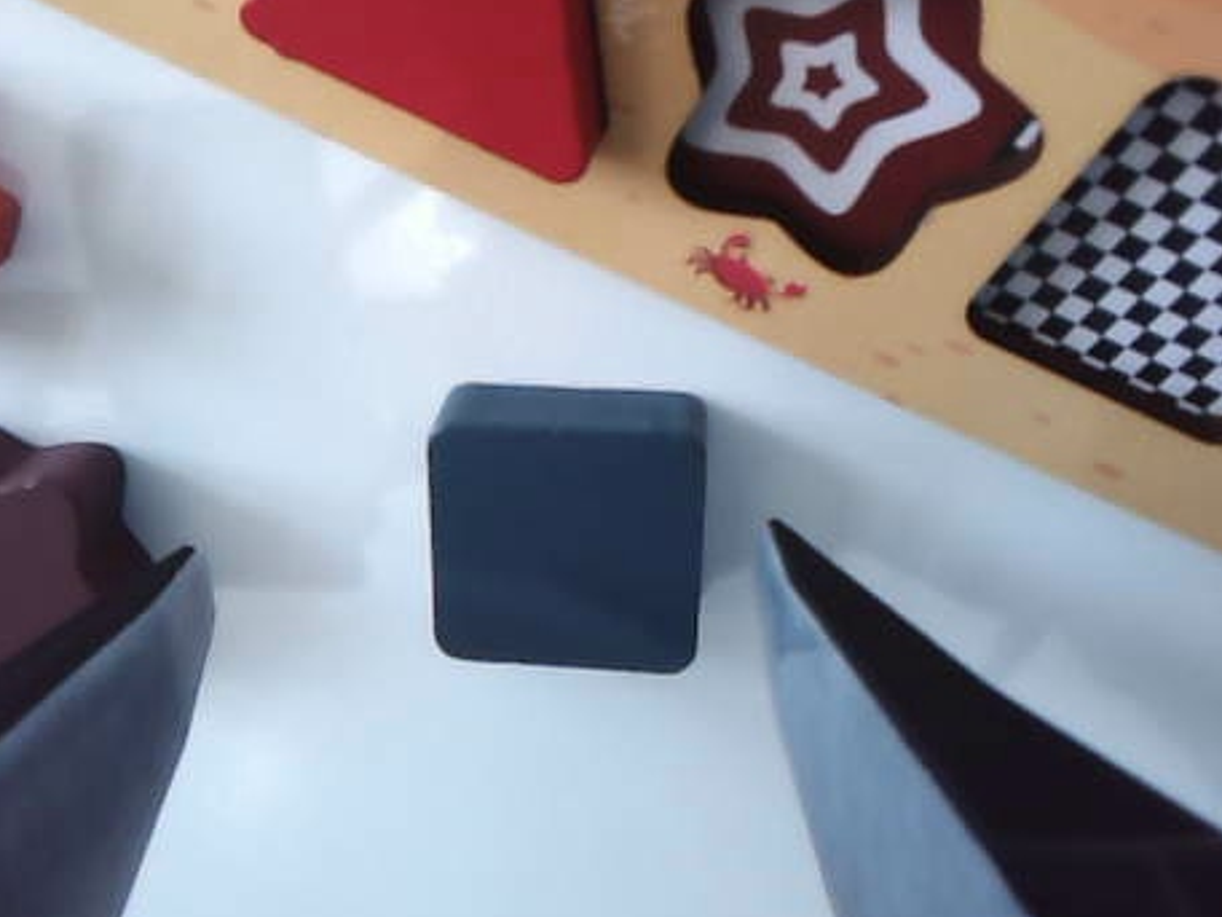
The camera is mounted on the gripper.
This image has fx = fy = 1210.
(1) How much is the width of the cube located at (564, 489) in centimeters?
Solution: 3.0
